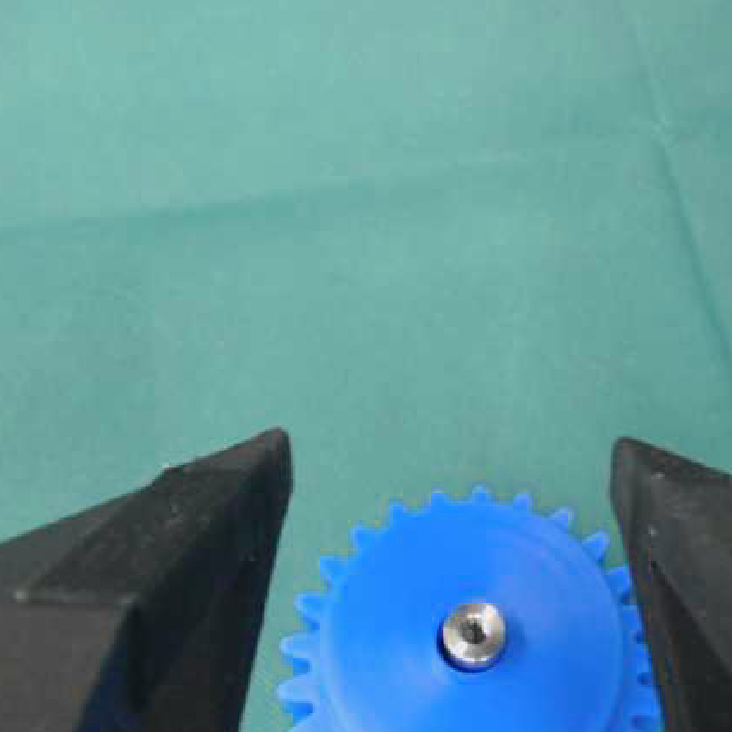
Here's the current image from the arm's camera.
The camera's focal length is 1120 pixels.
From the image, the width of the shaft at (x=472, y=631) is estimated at 1.3 centimetres.
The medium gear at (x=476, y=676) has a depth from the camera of 21.0 centimetres.
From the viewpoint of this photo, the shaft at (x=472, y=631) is 21.3 centimetres away.
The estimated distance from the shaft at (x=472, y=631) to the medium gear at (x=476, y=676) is 0.8 centimetres.
